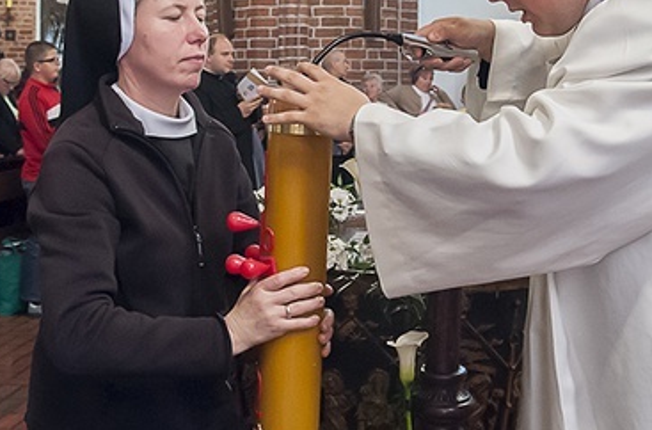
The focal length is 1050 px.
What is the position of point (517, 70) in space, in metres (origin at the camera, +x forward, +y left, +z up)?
(2.17, -0.40, 0.30)

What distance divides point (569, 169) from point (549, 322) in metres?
0.31

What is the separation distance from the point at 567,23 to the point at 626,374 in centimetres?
56

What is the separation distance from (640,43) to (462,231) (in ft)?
1.19

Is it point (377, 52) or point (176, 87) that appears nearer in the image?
point (176, 87)

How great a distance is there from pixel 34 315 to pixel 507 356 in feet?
14.8

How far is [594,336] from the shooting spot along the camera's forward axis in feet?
5.20

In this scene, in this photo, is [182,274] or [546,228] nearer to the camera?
[546,228]

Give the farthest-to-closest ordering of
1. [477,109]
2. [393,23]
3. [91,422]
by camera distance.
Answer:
[393,23]
[477,109]
[91,422]

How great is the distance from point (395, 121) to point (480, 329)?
52.7 inches

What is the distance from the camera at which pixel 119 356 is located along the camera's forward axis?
5.25 ft

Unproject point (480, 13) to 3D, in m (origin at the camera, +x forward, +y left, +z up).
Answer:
(14.51, -2.16, 2.82)

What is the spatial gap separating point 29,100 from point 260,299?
5369 mm

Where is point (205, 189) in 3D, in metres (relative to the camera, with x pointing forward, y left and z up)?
(1.84, 0.21, 0.05)

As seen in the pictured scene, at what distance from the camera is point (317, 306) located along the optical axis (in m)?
1.61

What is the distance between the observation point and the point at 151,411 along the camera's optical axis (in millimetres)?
1758

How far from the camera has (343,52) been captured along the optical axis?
7.24 meters

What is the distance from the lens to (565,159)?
1421 millimetres

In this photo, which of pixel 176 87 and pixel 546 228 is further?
pixel 176 87

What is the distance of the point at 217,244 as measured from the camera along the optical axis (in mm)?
1856

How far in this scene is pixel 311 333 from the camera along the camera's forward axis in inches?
64.6

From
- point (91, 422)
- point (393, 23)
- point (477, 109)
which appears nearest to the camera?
point (91, 422)

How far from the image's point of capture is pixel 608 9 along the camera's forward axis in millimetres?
1497
